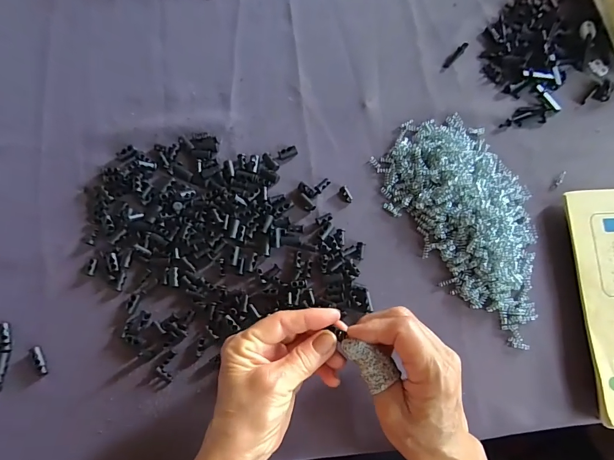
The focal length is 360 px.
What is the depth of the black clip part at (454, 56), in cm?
37.4
